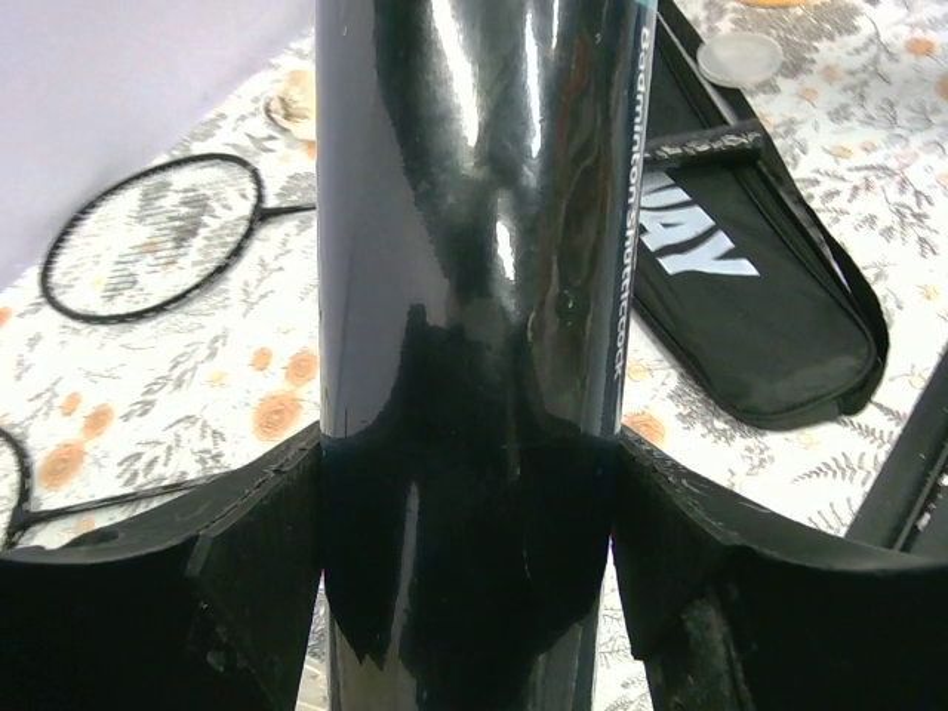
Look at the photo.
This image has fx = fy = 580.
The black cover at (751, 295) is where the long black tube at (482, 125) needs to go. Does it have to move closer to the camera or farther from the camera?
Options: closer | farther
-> farther
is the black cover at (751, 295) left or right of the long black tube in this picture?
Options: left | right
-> right
